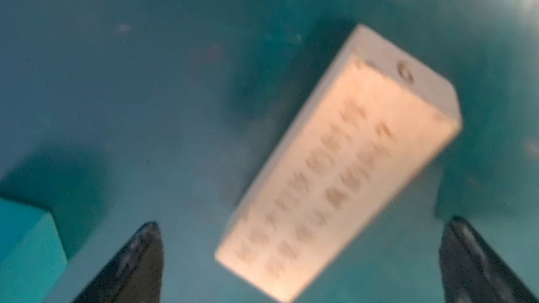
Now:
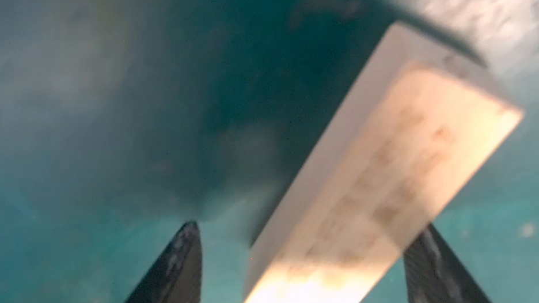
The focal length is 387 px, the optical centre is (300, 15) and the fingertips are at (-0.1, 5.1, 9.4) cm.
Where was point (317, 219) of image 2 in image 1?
[274, 188]
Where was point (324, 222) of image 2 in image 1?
[282, 193]
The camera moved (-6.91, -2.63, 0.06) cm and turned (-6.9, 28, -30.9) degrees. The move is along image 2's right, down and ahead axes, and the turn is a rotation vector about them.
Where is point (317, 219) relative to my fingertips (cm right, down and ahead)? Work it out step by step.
In image 1: (274, 188)
Lens distortion: small
Without the rotation = (274, 188) rotated by (6.9, -28, 30.9) degrees = (-21, 68)
Parallax in x = -21 - 317 = -338 px
Pixels from centre = -21 - 300 = -321 px
Depth = (focal length · move right - pixels from centre · move ahead) / parallax = (387 · (-6.91) - (-321) · 0.06) / (-338) = (-2674.17 - (-19.26)) / (-338) = -2654.91 / (-338) = 7.9 cm
Right of the camera ≈ 0.3 cm
Down from the camera ≈ 3.8 cm
From the fingertips = (right, down, depth) - fingertips = (0.3, 3.8, 7.9) - (-0.1, 5.1, 9.4) = (0.4, -1.3, -1.5) cm
If I closed now, would that point be between the fingertips? no
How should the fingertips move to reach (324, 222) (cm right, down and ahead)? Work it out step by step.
In image 1: (282, 193)
Lens distortion: small
Without the rotation = (282, 193) rotated by (6.9, -28, 30.9) degrees = (-14, 77)
Parallax in x = -14 - 324 = -338 px
Pixels from centre = -14 - 300 = -314 px
Depth = (focal length · move right - pixels from centre · move ahead) / parallax = (387 · (-6.91) - (-314) · 0.06) / (-338) = (-2674.17 - (-18.84)) / (-338) = -2655.33 / (-338) = 7.9 cm
Right of the camera ≈ 0.5 cm
Down from the camera ≈ 3.9 cm
From the fingertips = (right, down, depth) - fingertips = (0.5, 3.9, 7.9) - (-0.1, 5.1, 9.4) = (0.6, -1.2, -1.5) cm
If I closed now, would that point be between the fingertips? maybe
